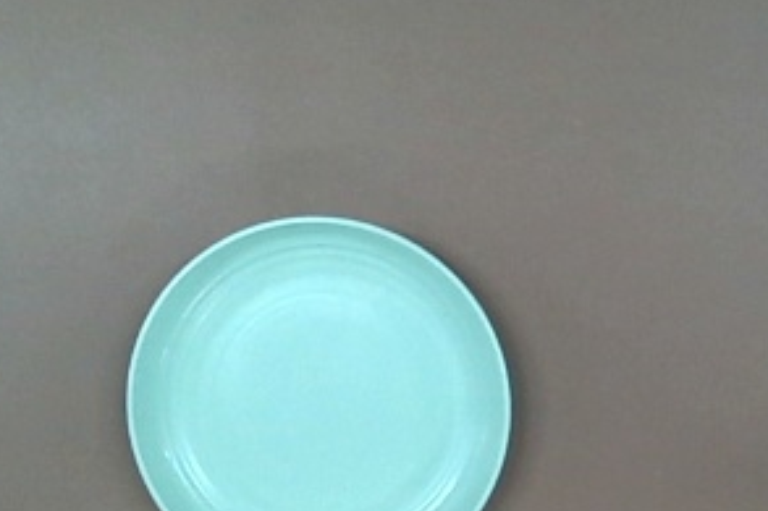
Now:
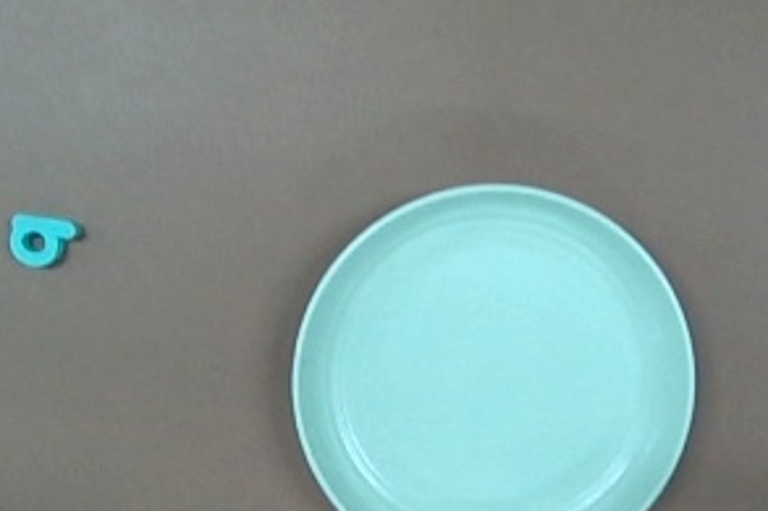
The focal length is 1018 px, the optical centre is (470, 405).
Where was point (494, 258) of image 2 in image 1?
[298, 288]
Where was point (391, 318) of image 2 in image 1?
[216, 362]
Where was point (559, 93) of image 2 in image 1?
[329, 123]
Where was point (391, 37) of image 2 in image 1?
[164, 104]
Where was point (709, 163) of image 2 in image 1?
[483, 160]
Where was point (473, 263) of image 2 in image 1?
[280, 297]
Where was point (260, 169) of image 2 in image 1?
[71, 248]
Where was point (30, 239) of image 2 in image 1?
out of view
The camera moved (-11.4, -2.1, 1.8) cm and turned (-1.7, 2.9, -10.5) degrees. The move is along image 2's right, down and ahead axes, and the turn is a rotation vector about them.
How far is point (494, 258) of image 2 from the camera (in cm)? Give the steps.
Same point in image 1: (298, 288)
Lens distortion: small
With the camera's turn undone = (298, 288) rotated by (1.7, -2.9, 10.5) degrees = (271, 222)
Parallax in x = 271 - 494 = -223 px
Pixels from centre = 271 - 470 = -199 px
Depth = (focal length · move right - pixels from centre · move ahead) / parallax = (1018 · (-11.4) - (-199) · 1.8) / (-223) = (-11605.2 - (-358.2)) / (-223) = -11247 / (-223) = 50.4 cm
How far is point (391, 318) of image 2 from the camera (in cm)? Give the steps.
Same point in image 1: (216, 362)
Lens distortion: small
With the camera's turn undone = (216, 362) rotated by (1.7, -2.9, 10.5) degrees = (175, 280)
Parallax in x = 175 - 391 = -216 px
Pixels from centre = 175 - 470 = -295 px
Depth = (focal length · move right - pixels from centre · move ahead) / parallax = (1018 · (-11.4) - (-295) · 1.8) / (-216) = (-11605.2 - (-531)) / (-216) = -11074.2 / (-216) = 51.3 cm
